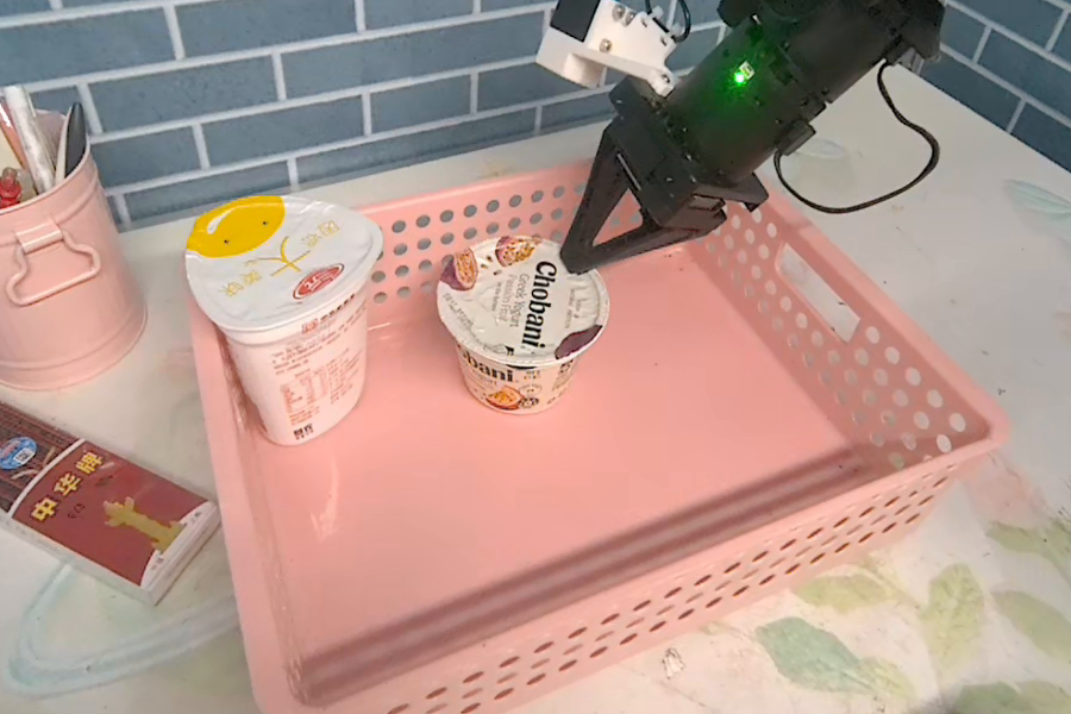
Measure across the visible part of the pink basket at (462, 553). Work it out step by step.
Real size ≈ 32.9 cm
Opposite edges: (229, 551), (863, 273)
Size in pixels = √((863 − 229)² + (551 − 273)²) = 692 px
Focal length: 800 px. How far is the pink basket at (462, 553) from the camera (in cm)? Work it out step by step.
Depth = focal length × real size / size in pixels = 800 × 32.9 / 692 = 38.0 cm
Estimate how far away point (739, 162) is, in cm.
37.9
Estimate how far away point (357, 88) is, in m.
0.601
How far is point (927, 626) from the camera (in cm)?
37.9
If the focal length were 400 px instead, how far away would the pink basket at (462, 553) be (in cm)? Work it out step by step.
Depth = focal length × real size / size in pixels = 400 × 32.9 / 692 = 19.0 cm
